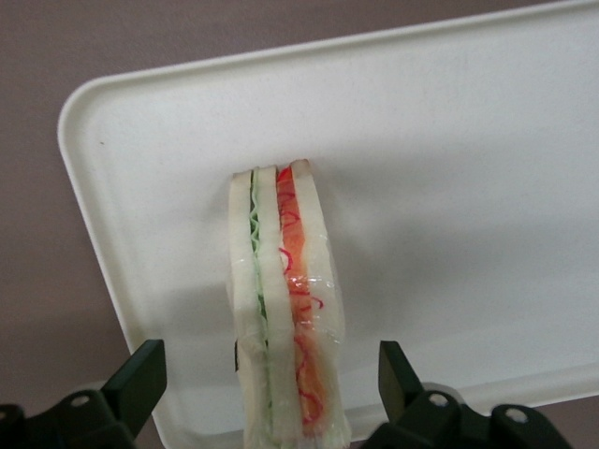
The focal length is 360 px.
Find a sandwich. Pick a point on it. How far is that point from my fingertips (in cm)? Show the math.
Where the fingertips would meet: at (275, 345), depth ≈ 16.3 cm
Sandwich: at (281, 318), depth ≈ 15.6 cm
Forward = object depth - fingertip depth = 15.6 - 16.3 = -0.7 cm
Right of the fingertips ≈ 0.3 cm
Down from the fingertips ≈ -1.4 cm
Total distance = sqrt(forward^2 + right^2 + down^2) = sqrt((-0.7)^2 + 0.3^2 + (-1.4)^2) = 1.6 cm
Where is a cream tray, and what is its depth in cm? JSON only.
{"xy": [449, 168], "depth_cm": 22.0}
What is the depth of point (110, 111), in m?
0.201
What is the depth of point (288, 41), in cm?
19.8
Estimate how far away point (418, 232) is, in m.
0.230
